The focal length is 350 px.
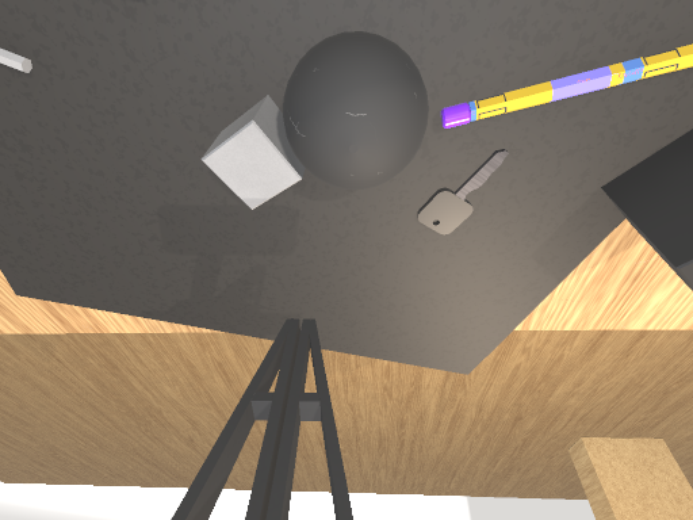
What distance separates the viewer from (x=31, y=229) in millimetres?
223

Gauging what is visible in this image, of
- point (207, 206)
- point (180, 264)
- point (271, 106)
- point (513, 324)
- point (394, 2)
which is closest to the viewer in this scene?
point (394, 2)

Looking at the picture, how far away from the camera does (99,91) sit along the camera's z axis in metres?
0.163

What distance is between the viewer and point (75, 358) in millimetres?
2096

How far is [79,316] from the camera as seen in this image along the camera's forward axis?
28.6 cm

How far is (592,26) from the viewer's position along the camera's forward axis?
138 mm

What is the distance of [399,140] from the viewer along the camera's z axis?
12.0cm

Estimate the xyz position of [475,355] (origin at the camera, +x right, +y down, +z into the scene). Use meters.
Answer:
(0.112, 0.083, 0.301)

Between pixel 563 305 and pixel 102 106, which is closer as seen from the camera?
pixel 102 106

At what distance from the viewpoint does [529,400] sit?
2.228 m

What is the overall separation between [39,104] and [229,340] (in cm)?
187.3

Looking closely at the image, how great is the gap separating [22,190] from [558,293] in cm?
34.7

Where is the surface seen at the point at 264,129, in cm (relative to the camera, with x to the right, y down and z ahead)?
(-3.4, -5.4, 14.3)

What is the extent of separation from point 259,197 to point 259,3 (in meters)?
0.077

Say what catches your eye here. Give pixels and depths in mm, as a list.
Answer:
- cube [255, 155]: 148 mm
- pencil [569, 87]: 146 mm
- ball [355, 110]: 111 mm
- key [456, 202]: 192 mm

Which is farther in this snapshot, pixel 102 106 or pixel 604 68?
pixel 102 106

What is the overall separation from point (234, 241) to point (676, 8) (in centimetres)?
23.4

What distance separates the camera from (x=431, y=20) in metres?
0.139
